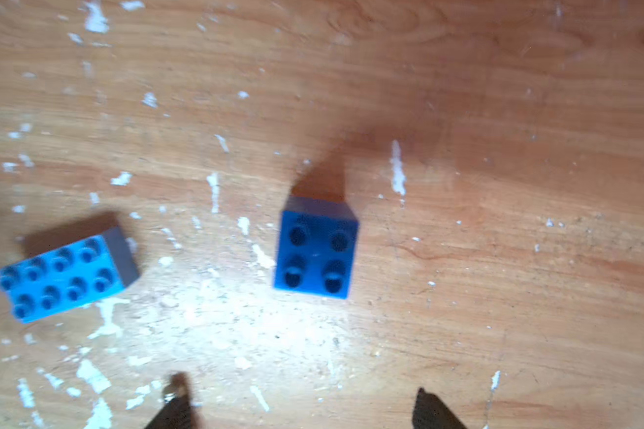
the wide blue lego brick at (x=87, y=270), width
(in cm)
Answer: 3.1 centimeters
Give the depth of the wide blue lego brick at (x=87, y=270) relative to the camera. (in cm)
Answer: 17.9 centimeters
